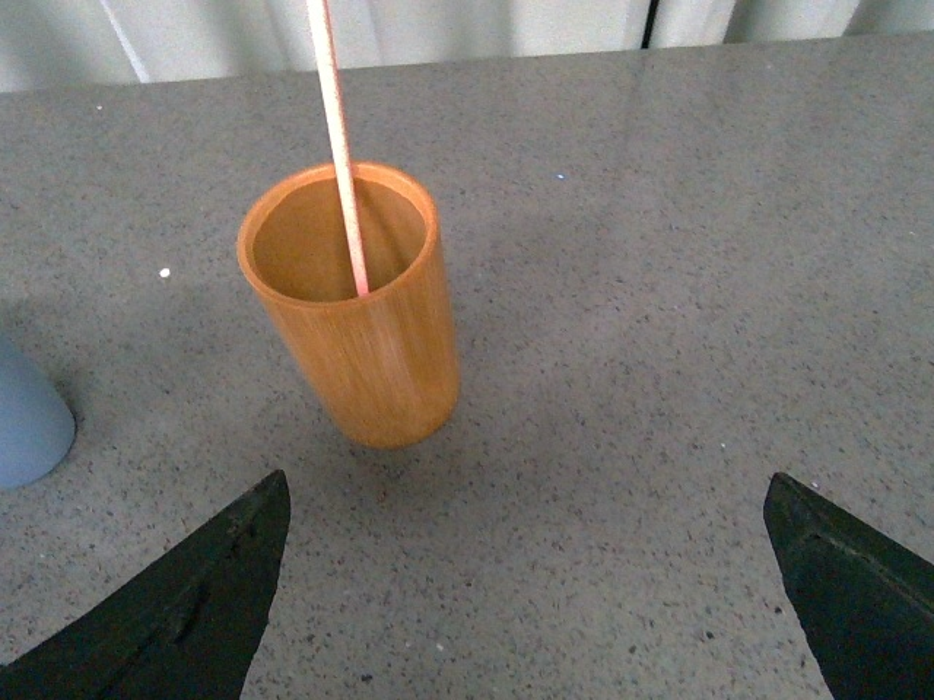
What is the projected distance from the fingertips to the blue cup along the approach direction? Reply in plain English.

Only counting the approach direction, the blue cup is forward of the fingertip plane by 6.4 inches.

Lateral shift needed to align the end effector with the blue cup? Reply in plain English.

To line the gripper up with the blue cup, it needs to move 9.1 inches to the left.

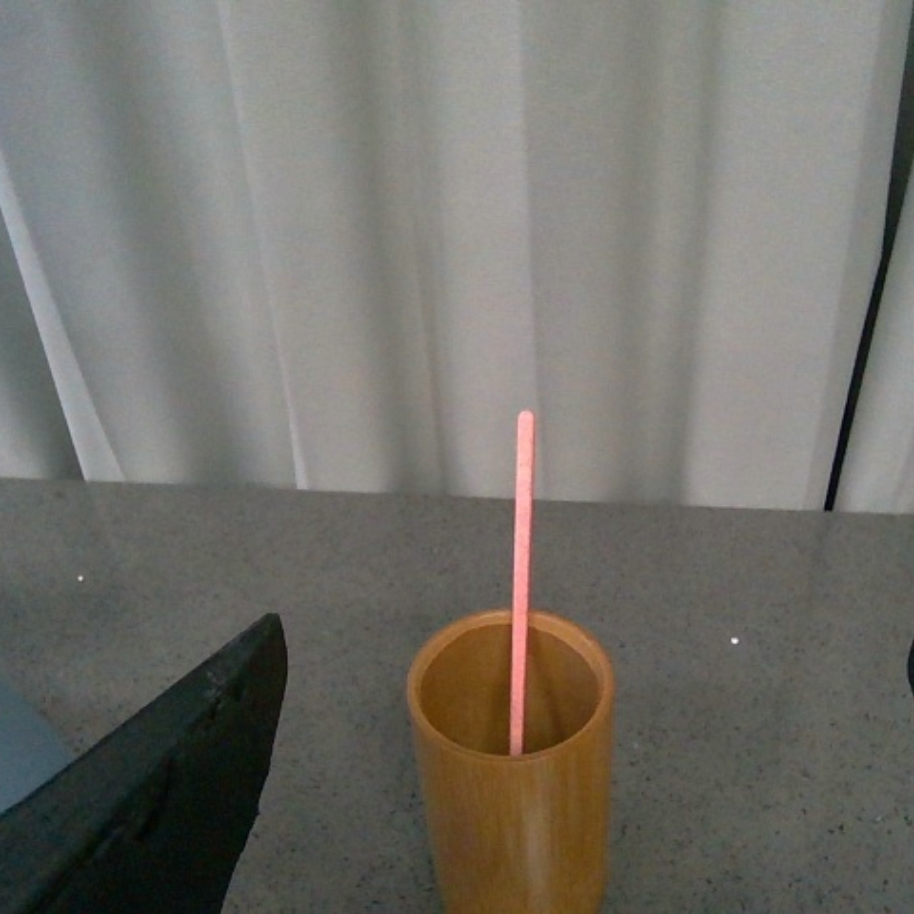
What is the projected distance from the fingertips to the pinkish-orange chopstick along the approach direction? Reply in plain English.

Only counting the approach direction, the pinkish-orange chopstick is forward of the fingertip plane by 6.4 inches.

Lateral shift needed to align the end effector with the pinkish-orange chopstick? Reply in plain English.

To line the gripper up with the pinkish-orange chopstick, it needs to move 0.3 inches to the left.

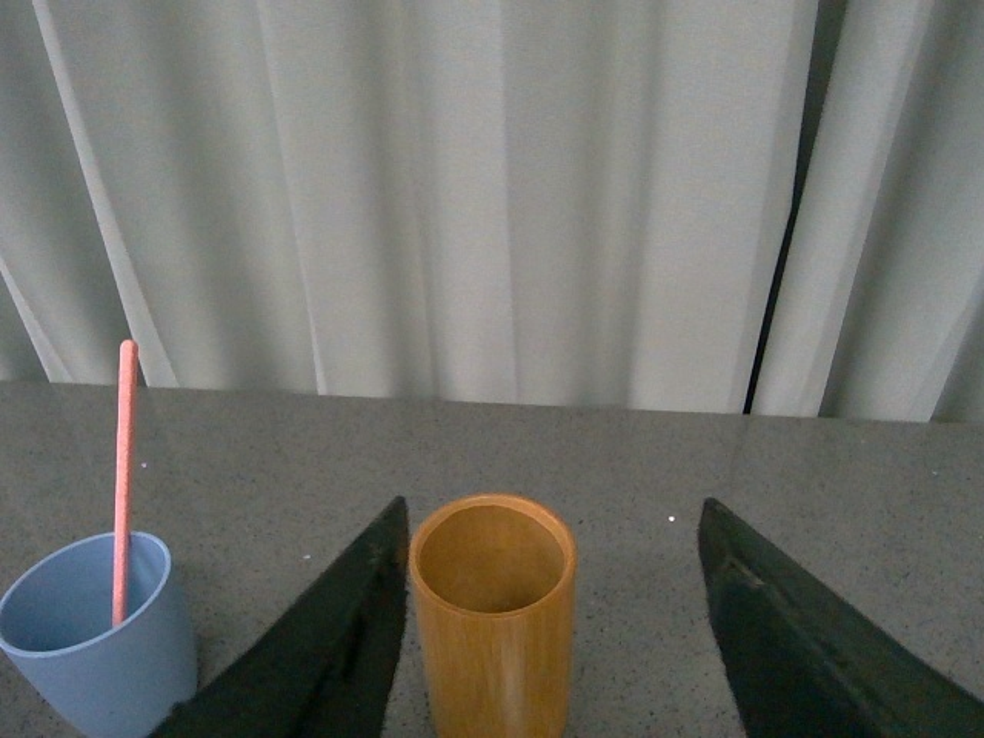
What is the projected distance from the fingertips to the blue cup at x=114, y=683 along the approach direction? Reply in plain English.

Only counting the approach direction, the blue cup is forward of the fingertip plane by 4.2 inches.

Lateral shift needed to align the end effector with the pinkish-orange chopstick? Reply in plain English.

To line the gripper up with the pinkish-orange chopstick, it needs to move 8.1 inches to the left.

